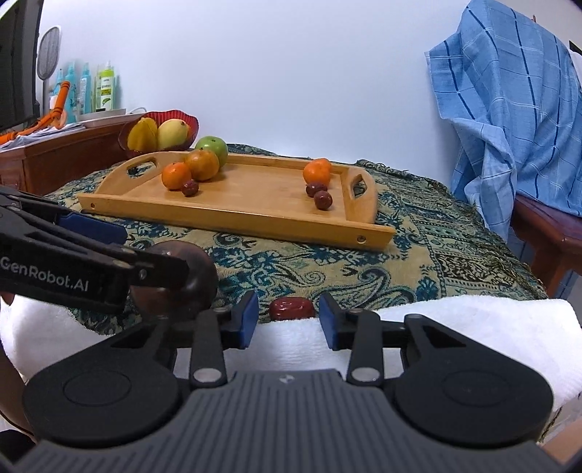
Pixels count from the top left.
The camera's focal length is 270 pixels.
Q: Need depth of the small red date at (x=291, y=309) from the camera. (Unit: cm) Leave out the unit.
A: 17.7
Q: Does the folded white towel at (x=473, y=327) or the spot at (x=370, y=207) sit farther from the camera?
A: spot at (x=370, y=207)
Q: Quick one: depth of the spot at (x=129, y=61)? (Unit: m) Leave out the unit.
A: 0.733
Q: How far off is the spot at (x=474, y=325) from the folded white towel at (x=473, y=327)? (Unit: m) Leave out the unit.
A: 0.003
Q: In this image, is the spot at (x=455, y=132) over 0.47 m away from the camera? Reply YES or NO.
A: YES
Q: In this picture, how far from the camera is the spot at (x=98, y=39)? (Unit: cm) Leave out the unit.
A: 69.1
